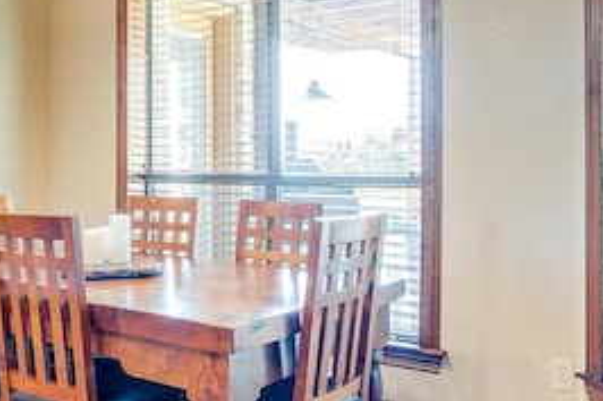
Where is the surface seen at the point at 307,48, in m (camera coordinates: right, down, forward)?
(0.02, -0.72, 3.47)

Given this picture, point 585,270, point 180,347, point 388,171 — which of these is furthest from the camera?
point 388,171

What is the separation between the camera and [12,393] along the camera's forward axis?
6.81 feet

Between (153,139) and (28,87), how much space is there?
0.88 metres

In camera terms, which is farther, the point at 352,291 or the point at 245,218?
the point at 245,218

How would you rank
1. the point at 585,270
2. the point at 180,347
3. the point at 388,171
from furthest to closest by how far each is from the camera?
the point at 388,171, the point at 585,270, the point at 180,347

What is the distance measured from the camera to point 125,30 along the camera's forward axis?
3.96 m

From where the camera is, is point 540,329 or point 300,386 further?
point 540,329

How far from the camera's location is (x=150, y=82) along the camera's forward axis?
13.2 feet

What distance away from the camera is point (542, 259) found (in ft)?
9.45

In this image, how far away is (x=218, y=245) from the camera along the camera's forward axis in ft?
12.5

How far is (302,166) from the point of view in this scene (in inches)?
139

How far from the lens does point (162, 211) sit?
10.4 feet

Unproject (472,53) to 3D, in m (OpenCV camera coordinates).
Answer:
(0.66, -0.58, 2.98)

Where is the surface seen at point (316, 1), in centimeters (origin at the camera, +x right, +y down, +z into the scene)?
(6, -93, 343)

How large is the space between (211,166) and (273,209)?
3.19 feet

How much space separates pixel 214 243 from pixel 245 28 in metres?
1.12

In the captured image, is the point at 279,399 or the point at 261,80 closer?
the point at 279,399

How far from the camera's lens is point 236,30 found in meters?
3.68

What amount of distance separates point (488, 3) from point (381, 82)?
0.57 meters

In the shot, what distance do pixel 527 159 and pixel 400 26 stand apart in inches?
32.1

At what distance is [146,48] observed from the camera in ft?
13.2

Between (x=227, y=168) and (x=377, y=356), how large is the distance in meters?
1.68
